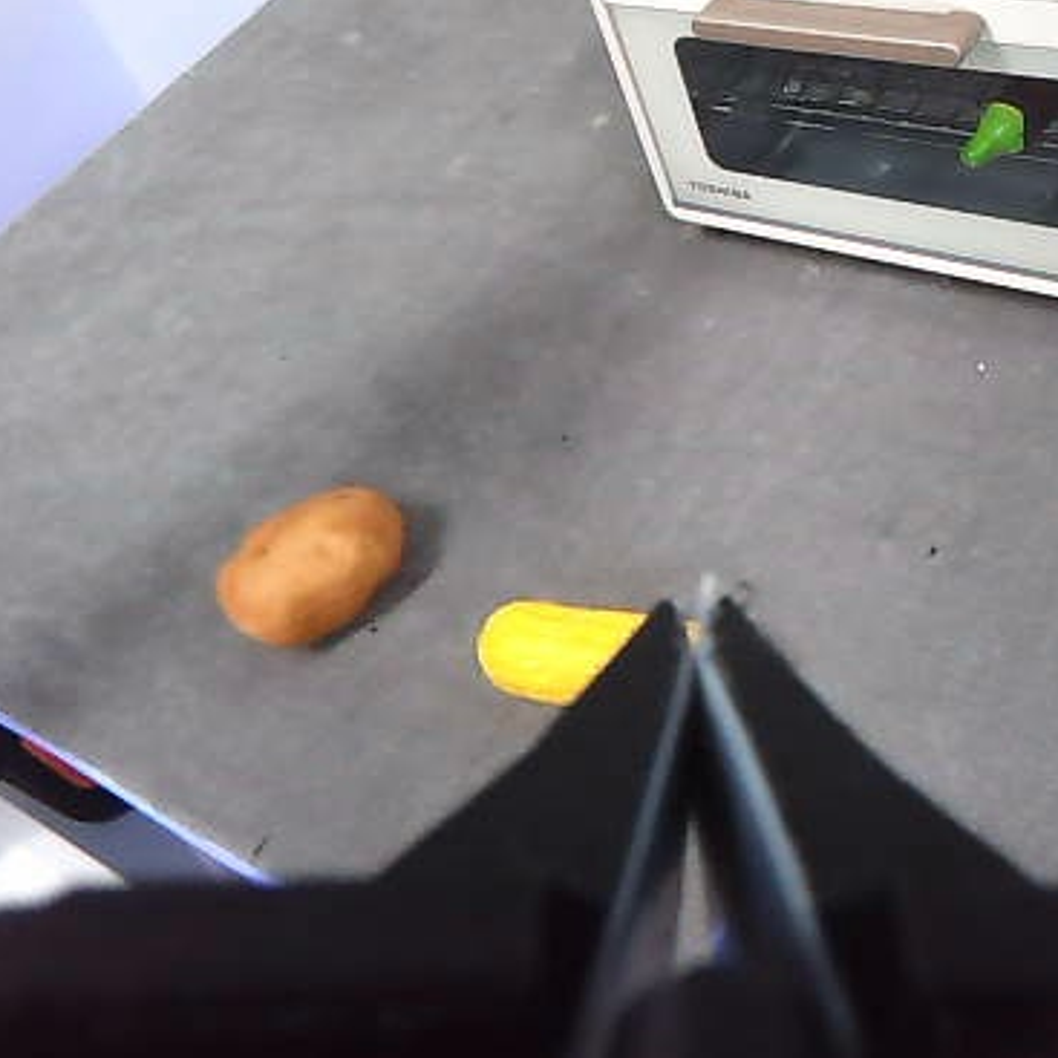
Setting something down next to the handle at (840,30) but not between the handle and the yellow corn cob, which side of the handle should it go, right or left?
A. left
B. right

B.

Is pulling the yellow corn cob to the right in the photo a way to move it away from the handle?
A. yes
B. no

B.

